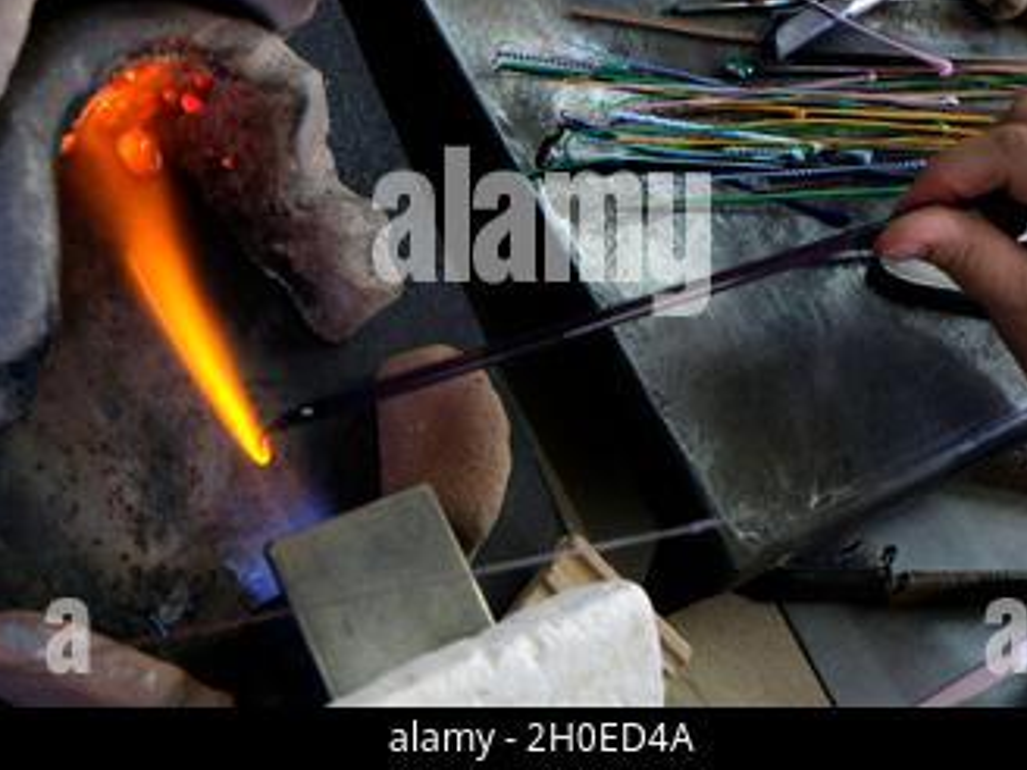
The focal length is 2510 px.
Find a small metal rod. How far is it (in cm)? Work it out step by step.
Pixel: (580, 327)
Endpoints: (267, 427), (881, 226)
Apparent size = sqrt((881 - 267)^2 + (427 - 226)^2) = 646 px
Real size ≈ 24.0 cm
Distance = focal length * real size / apparent size = 2510 * 24.0 / 646 = 93.3 cm
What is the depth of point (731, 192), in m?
1.029
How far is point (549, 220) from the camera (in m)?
0.990
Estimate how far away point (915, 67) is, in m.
1.090
